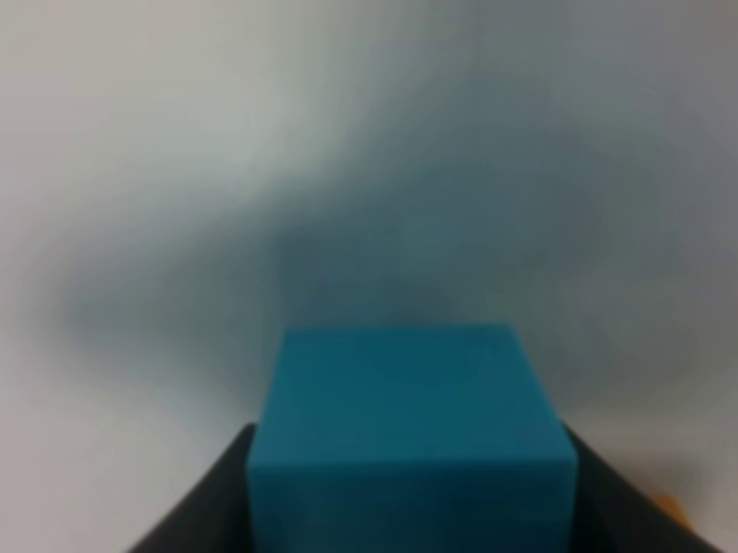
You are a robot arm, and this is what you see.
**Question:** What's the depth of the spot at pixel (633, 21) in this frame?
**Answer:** The distance between the lens and the spot at pixel (633, 21) is 13.8 cm.

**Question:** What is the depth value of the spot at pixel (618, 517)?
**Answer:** Along the camera's viewing axis, the spot at pixel (618, 517) is 10.8 cm out.

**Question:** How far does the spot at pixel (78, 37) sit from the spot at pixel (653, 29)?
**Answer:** Going straight from the spot at pixel (653, 29) to the spot at pixel (78, 37) covers 11.3 cm.

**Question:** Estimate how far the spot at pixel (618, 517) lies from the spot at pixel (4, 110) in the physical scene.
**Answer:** The vector from the spot at pixel (4, 110) to the spot at pixel (618, 517) has a length of 13.9 cm.

